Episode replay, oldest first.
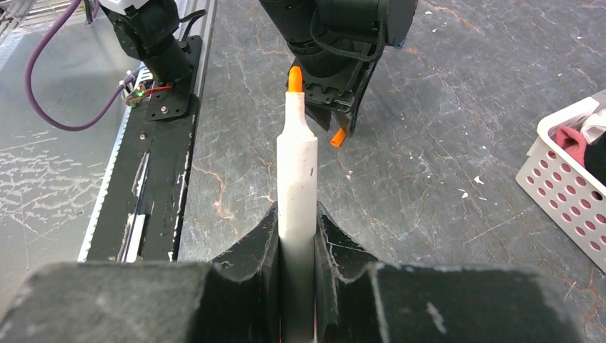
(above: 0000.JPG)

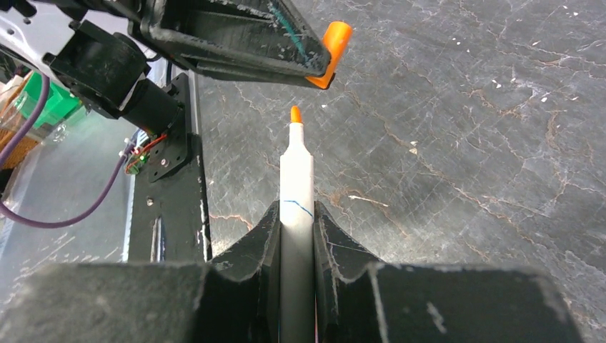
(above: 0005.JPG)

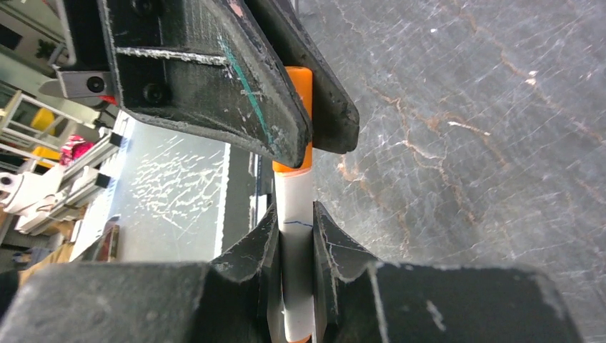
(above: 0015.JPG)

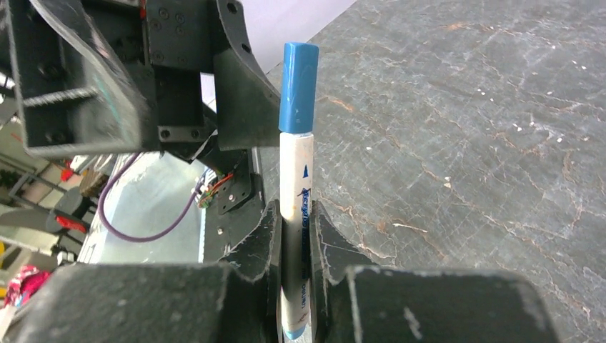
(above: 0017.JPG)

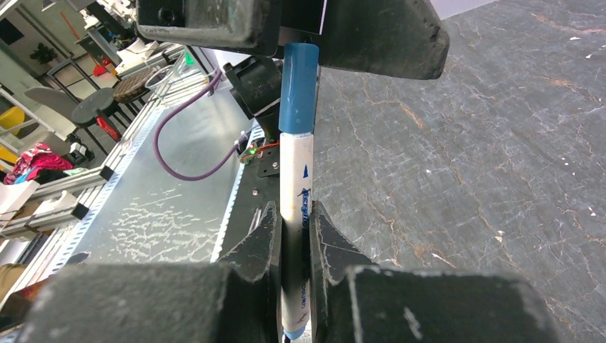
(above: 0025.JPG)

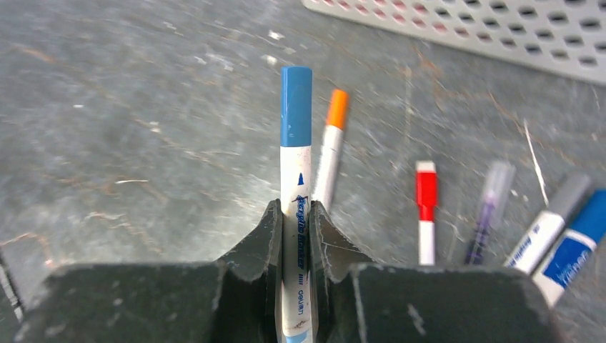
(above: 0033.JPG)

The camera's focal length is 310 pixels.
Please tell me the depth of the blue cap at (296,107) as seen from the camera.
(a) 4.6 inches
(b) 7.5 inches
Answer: a
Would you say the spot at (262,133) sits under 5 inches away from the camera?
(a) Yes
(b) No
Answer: b
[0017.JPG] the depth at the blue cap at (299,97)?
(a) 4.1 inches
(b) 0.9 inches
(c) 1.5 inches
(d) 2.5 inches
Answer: a
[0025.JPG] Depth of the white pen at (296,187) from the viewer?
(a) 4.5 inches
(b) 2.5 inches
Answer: a
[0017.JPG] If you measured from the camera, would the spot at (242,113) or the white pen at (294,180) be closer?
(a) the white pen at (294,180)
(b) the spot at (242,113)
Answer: a
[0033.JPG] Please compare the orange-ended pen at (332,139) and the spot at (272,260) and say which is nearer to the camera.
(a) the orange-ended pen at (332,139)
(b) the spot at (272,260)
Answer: b
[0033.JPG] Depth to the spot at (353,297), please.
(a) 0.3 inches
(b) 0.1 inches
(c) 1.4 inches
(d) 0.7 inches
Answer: c
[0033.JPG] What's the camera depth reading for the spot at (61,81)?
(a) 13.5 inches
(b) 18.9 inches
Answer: a
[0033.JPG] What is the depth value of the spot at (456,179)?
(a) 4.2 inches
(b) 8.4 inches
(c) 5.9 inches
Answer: b
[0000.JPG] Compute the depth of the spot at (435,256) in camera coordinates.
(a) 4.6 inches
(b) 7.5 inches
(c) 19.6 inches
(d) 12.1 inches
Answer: d
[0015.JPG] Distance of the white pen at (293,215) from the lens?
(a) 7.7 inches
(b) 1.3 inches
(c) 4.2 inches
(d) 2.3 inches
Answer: c
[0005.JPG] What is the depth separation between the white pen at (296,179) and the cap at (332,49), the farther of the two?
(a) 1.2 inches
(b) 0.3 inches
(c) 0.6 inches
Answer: a
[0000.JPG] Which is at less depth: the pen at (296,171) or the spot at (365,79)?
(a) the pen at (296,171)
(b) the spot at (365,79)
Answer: a
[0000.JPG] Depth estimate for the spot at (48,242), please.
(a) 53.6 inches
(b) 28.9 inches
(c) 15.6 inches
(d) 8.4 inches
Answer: c
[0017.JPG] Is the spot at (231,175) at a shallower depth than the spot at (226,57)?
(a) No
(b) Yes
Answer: a
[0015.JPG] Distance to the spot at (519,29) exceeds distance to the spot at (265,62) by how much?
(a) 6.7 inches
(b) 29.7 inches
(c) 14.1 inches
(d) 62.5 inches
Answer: a
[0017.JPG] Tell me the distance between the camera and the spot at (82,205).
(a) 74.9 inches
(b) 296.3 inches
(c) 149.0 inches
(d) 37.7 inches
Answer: a
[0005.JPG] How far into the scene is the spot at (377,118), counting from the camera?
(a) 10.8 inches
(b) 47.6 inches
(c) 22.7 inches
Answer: a
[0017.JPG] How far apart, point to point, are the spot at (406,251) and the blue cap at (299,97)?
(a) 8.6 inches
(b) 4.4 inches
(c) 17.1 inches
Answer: a
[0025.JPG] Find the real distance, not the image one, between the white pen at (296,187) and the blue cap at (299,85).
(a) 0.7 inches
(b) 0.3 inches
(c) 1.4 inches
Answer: c
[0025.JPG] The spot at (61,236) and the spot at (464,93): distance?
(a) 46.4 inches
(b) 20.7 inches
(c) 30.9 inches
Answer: c
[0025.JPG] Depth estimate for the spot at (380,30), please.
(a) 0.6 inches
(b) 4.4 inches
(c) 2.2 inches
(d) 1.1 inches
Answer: b
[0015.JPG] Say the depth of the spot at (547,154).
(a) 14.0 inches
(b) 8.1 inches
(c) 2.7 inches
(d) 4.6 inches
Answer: b
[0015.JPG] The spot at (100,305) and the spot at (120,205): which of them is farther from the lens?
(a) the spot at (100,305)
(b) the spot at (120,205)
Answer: b
